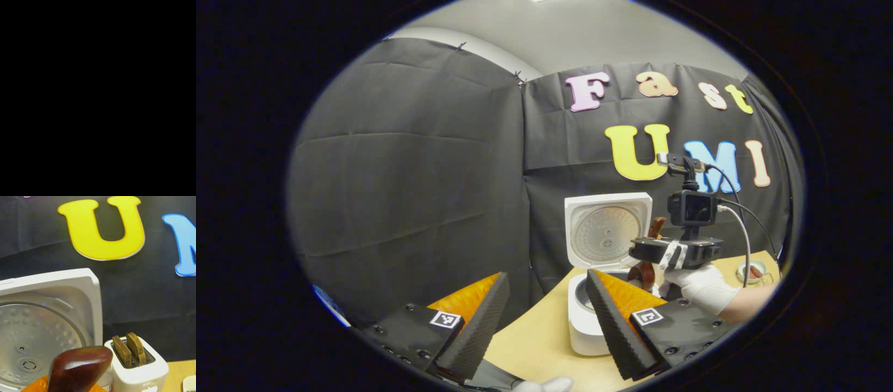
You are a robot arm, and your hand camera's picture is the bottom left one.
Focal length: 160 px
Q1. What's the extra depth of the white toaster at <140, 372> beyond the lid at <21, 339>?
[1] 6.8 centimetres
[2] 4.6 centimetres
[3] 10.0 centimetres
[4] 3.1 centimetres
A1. [3]

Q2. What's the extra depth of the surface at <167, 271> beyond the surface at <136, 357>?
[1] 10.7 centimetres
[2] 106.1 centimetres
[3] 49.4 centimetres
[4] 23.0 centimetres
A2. [4]

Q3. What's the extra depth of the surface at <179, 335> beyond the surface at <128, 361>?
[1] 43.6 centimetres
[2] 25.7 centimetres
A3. [2]

